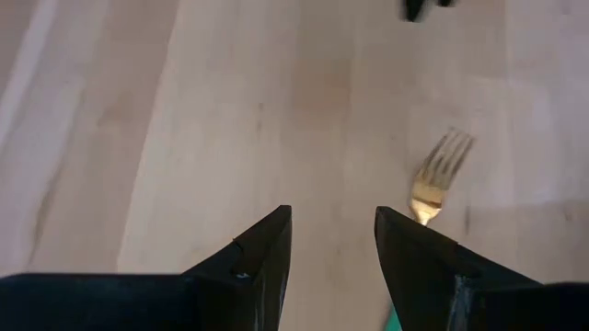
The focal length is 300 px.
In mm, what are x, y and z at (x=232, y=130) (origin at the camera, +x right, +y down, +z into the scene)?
(-46, -27, 213)

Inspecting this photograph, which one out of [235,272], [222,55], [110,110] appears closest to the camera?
[235,272]

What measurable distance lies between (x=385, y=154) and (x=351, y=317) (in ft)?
0.39

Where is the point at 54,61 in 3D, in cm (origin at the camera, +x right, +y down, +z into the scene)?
(-16.9, -7.5, 20.6)

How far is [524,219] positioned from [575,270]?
0.176 feet

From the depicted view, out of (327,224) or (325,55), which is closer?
(327,224)

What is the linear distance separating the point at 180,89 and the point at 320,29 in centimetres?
12.1

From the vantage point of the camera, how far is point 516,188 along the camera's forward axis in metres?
0.24

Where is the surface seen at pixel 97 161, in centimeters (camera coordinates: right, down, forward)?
(-13.2, -0.5, 19.6)

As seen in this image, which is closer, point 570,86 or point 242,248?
point 242,248

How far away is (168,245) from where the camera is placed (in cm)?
19.1

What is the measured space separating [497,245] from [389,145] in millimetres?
110

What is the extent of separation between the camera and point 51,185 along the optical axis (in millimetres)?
189

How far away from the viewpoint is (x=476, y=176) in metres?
0.23

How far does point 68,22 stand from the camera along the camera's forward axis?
0.700 ft

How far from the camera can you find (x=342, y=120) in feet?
0.75

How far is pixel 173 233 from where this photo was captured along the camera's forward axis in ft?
0.63

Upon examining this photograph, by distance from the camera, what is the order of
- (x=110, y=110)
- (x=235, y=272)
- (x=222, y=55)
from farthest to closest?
(x=222, y=55), (x=110, y=110), (x=235, y=272)

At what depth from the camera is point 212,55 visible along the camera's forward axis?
224mm

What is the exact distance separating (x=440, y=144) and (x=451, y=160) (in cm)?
1.5

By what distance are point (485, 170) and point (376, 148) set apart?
0.09 m

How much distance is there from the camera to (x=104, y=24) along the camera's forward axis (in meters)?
0.22

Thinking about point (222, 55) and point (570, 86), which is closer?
point (222, 55)
